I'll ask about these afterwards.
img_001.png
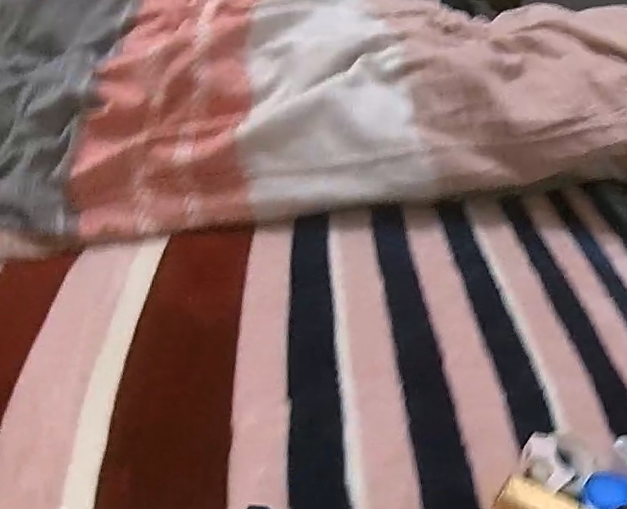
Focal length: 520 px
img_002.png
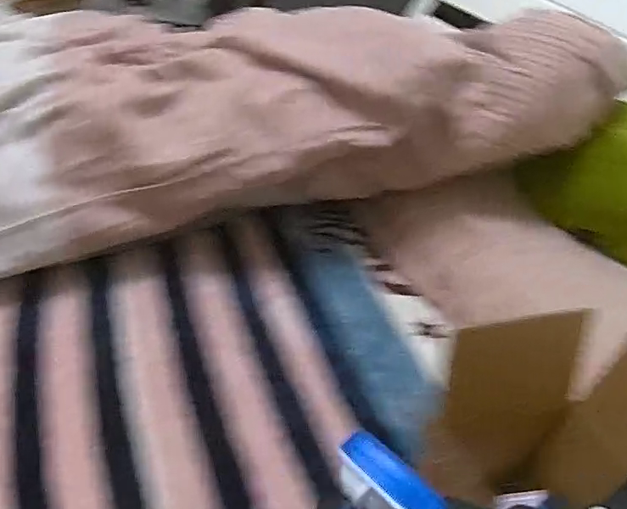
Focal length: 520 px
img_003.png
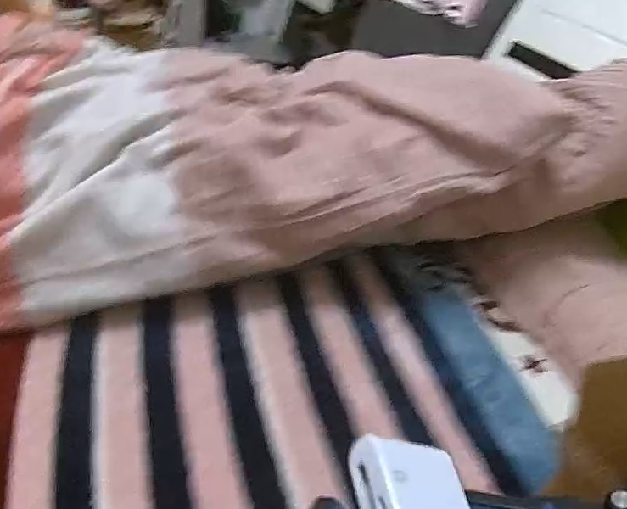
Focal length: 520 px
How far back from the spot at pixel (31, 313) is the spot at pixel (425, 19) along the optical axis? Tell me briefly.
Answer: Looks like 93.1 cm.
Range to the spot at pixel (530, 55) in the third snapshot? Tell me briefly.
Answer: It's about 122.5 cm away.
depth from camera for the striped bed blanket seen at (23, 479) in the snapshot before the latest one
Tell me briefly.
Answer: About 27.3 cm from the camera.
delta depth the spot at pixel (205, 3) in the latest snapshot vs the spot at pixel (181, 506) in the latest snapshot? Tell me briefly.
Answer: That's about 136.9 cm.
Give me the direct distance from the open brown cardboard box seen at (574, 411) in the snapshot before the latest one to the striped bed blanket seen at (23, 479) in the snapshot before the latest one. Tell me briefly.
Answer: Just about 37.3 cm.
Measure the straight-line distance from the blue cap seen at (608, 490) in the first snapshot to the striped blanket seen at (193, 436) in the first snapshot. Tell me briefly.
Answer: The distance is about 22.8 cm.
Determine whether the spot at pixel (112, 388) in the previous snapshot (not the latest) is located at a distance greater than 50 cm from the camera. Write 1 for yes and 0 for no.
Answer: 0
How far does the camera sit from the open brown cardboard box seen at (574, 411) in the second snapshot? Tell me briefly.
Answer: It's about 31.1 cm away.
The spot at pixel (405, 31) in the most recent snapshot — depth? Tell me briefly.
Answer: I'd say 134.5 cm.
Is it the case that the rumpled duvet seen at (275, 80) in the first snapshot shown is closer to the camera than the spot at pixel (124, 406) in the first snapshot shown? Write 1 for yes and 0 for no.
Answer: 0
